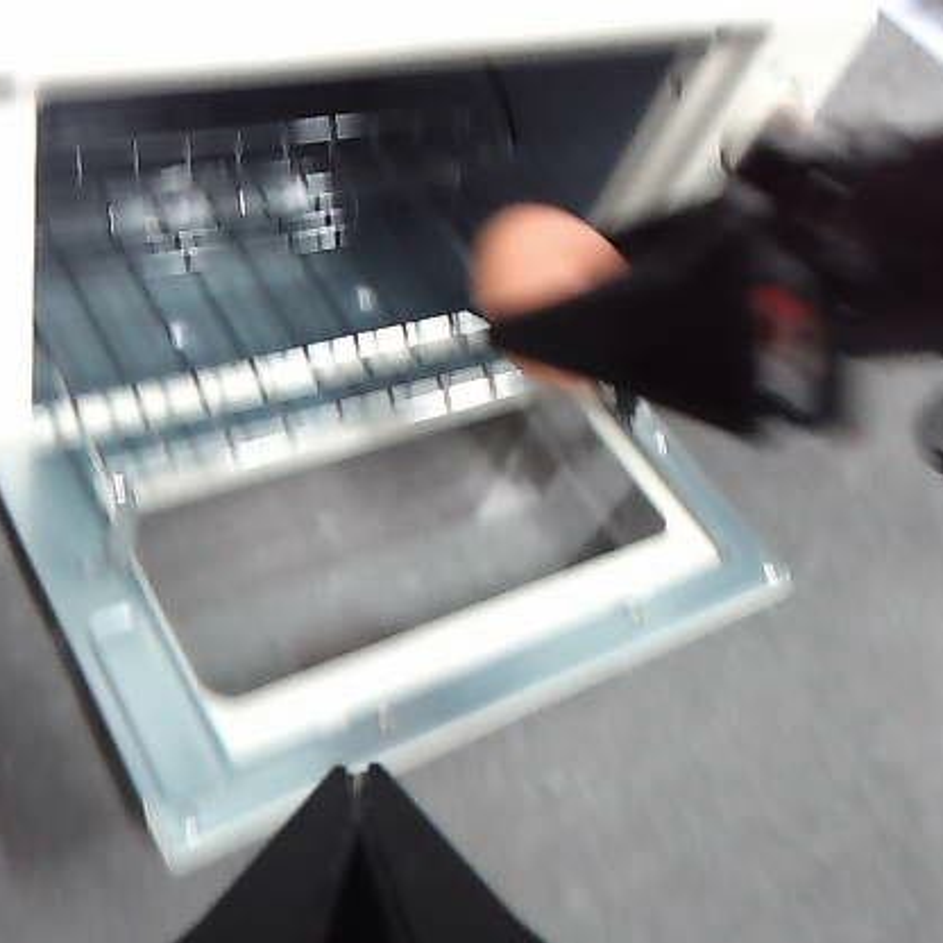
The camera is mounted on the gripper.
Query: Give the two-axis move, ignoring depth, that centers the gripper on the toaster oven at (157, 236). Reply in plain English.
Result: For a straight-on approach to the toaster oven at (157, 236), shift the end effector 9.9 centimeters left and 3.6 centimeters up.
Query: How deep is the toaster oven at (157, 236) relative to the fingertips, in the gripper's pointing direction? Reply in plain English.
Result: The forward distance from the fingertips along the approach axis to the toaster oven at (157, 236) is 41.4 centimeters.
